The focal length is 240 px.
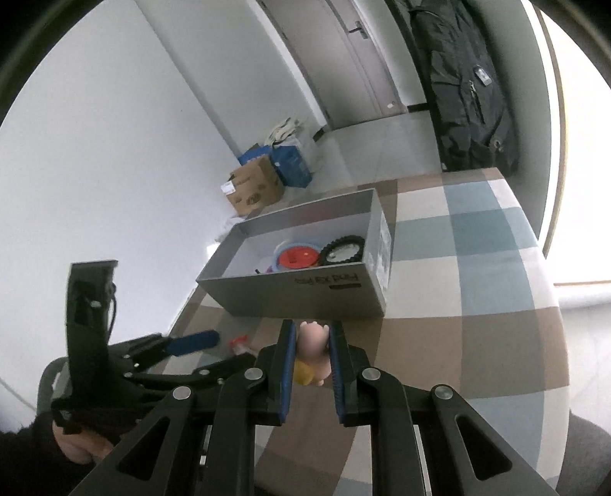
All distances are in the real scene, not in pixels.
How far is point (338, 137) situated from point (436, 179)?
2.08m

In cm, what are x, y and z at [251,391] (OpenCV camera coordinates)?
(-1.8, 4.6, 6.6)

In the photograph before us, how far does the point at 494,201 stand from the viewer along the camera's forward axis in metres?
0.20

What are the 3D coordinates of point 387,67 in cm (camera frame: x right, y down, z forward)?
(75.1, -173.5, 167.4)

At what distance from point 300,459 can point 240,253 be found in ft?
0.79

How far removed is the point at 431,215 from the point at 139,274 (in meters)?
1.08

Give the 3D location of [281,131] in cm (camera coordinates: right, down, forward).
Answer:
(-15.7, -74.3, 138.4)

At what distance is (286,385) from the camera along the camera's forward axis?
7.1 cm

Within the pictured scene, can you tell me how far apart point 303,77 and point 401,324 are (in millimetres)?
2599

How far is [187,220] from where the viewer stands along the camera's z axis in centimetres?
108.3

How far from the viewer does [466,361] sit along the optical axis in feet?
0.39

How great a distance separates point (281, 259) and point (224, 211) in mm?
1132

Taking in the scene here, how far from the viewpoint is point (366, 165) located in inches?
55.15

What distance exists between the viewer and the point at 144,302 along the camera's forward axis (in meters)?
0.86

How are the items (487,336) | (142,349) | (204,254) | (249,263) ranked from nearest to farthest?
(487,336), (142,349), (249,263), (204,254)

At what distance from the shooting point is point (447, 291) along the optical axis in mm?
165

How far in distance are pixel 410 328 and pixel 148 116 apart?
4.359ft

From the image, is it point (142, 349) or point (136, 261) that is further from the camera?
point (136, 261)

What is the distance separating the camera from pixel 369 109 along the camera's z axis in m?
2.08

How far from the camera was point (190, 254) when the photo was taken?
3.573 feet

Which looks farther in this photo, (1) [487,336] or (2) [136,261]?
(2) [136,261]

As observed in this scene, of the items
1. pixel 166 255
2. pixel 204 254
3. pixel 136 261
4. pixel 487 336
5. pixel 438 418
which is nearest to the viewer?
pixel 438 418

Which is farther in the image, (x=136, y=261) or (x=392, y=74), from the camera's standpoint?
(x=392, y=74)
